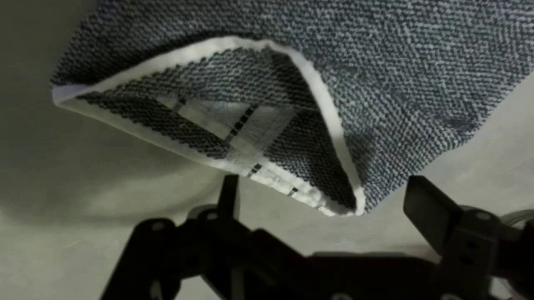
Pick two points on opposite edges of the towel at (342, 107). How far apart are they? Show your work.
Actual size ≈ 25.7 cm
Edges: (64, 107), (494, 107)
Apparent size = 494 - 64 = 430 px
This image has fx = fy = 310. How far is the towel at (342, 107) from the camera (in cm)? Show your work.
Depth = focal length × actual size / apparent size = 310 × 25.7 / 430 = 18.5 cm
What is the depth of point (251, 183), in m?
0.253
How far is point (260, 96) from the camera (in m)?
0.183
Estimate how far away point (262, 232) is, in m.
0.099
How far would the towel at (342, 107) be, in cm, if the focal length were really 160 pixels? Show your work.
Depth = focal length × actual size / apparent size = 160 × 25.7 / 430 = 9.6 cm
